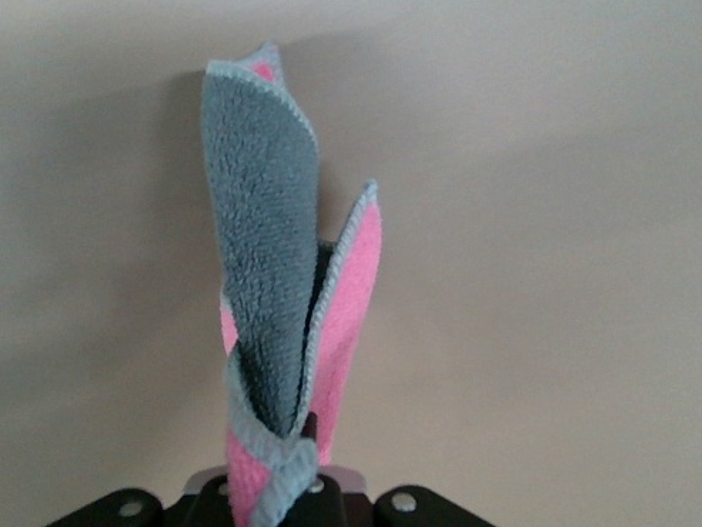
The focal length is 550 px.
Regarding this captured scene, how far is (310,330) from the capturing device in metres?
0.137

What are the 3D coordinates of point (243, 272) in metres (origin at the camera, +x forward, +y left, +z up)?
(0.126, 0.025, -0.002)

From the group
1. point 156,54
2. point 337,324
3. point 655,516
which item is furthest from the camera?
point 655,516

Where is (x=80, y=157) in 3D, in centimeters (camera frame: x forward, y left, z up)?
(20.6, 10.4, 4.1)

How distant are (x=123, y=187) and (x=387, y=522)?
0.164 metres

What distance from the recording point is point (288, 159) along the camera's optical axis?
135 millimetres

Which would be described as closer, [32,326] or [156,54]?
[156,54]

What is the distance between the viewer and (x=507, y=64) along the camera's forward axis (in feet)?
0.714

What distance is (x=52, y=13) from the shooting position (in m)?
0.182

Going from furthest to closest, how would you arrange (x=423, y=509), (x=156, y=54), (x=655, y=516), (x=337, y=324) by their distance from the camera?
(x=655, y=516), (x=156, y=54), (x=337, y=324), (x=423, y=509)

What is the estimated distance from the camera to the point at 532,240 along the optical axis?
0.838 ft

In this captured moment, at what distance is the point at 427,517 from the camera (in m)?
0.107

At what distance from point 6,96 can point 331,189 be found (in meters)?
0.127

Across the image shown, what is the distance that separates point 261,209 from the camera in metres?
0.128

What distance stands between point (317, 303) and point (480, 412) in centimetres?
18.3

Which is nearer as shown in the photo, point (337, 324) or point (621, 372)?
point (337, 324)

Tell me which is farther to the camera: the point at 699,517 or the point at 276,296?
the point at 699,517

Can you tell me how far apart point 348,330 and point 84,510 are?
3.41 inches

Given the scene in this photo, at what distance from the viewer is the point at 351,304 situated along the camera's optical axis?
0.169 m

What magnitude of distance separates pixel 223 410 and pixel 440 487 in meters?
0.132

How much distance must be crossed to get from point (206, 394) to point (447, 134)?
0.163 m

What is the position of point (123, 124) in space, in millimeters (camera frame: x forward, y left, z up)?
(203, 87, 53)

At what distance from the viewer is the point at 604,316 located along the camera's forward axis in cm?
28.2
